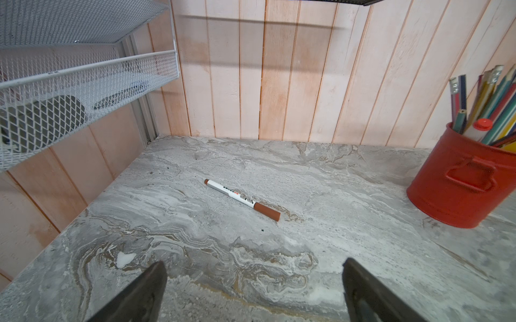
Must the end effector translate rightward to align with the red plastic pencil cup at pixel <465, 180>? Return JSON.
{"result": true}
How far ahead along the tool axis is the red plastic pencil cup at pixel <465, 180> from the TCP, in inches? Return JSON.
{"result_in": 5.3}
